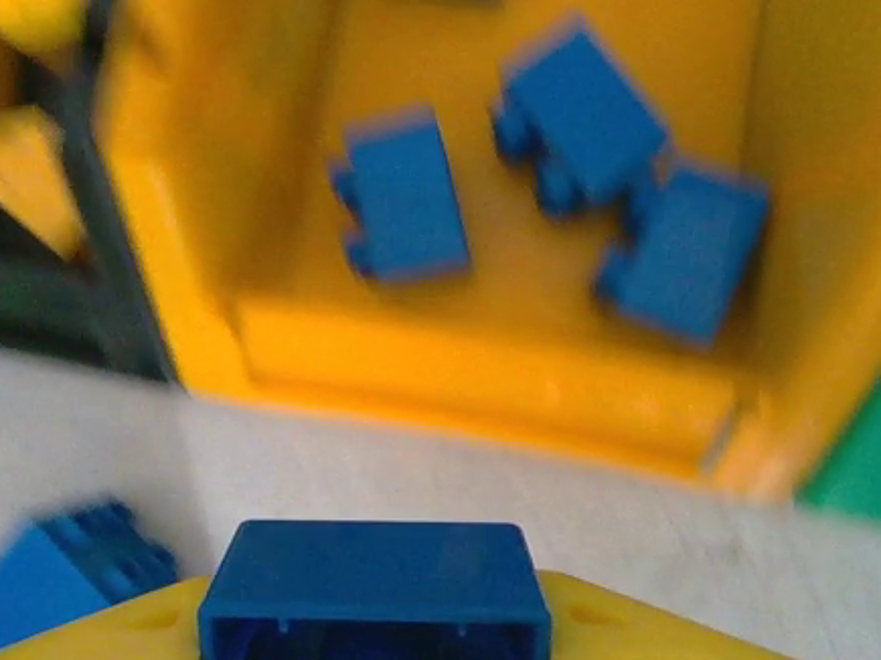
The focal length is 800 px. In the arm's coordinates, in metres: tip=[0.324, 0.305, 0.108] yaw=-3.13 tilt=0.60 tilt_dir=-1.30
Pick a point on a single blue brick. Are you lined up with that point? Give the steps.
Single blue brick: pixel (375, 650)
Going straight down, the gripper lands at: (373, 618)
Offset right in the image ≈ 0.003 m
Offset up in the image ≈ 0.001 m
Image right, in the arm's axes = (cos(yaw), sin(yaw)) = (cos(-3.13), sin(-3.13)) = (-1.000, -0.012)
Image up, in the arm's axes = (-sin(yaw), cos(yaw)) = (0.012, -1.000)
Move = offset right × image right + offset up × image up = 0.003 × (-1.000, -0.012) + 0.001 × (0.012, -1.000) = (-0.003, -0.001) m
Goal = tip + move = (0.324, 0.305) + (-0.003, -0.001) = (0.321, 0.304) m
Length of the move = √((-0.003)² + (-0.001)²) = 0.003 m
Lined up (within 0.02 m)? 0.003 < 0.02, so yes
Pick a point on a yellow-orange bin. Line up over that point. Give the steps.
Yellow-orange bin: pixel (472, 371)
Going straight down, the gripper lands at: (373, 618)
Offset right in the image ≈ 0.010 m
Offset up in the image ≈ 0.031 m
Image right, in the arm's axes = (cos(yaw), sin(yaw)) = (cos(-3.13), sin(-3.13)) = (-1.000, -0.012)
Image up, in the arm's axes = (-sin(yaw), cos(yaw)) = (0.012, -1.000)
Move = offset right × image right + offset up × image up = 0.010 × (-1.000, -0.012) + 0.031 × (0.012, -1.000) = (-0.010, -0.031) m
Goal = tip + move = (0.324, 0.305) + (-0.010, -0.031) = (0.314, 0.274) m
Length of the move = √((-0.010)² + (-0.031)²) = 0.033 m
Lined up before moving (within 0.02 m)? 0.033 ≥ 0.02, so no
